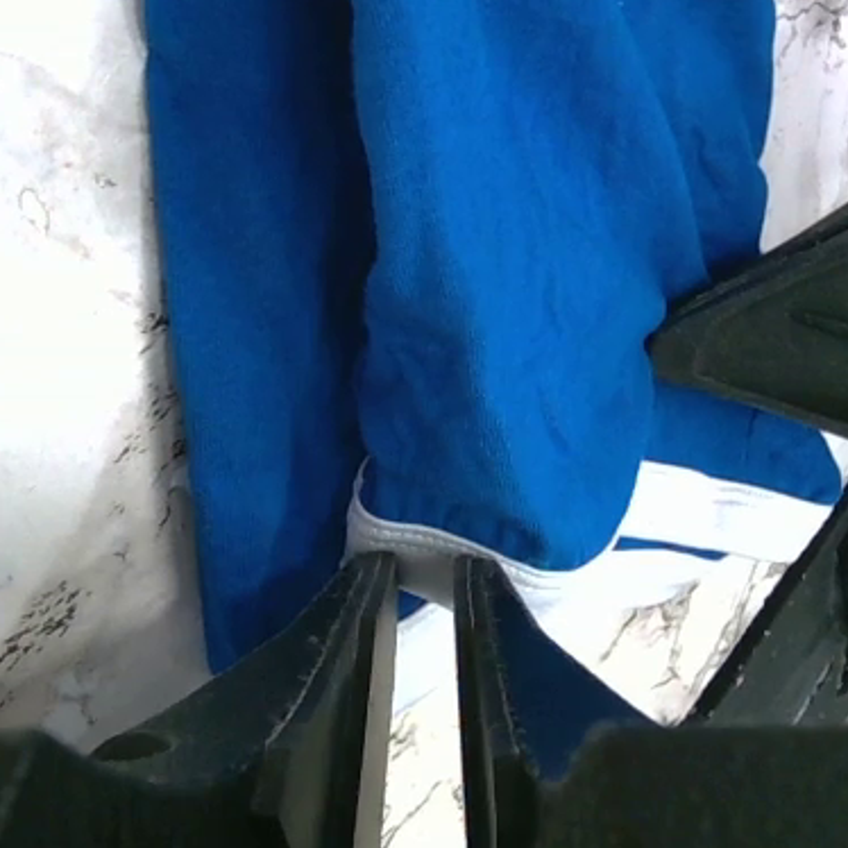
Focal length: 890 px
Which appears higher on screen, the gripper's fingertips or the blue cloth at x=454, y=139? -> In the photo, the blue cloth at x=454, y=139 appears higher than the gripper's fingertips.
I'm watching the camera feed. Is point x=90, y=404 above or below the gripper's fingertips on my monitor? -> In the frame, point x=90, y=404 is above the gripper's fingertips.
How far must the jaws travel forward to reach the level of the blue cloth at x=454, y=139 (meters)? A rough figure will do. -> Something like 0.03 meters.
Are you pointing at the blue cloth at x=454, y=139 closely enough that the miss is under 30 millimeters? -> nope
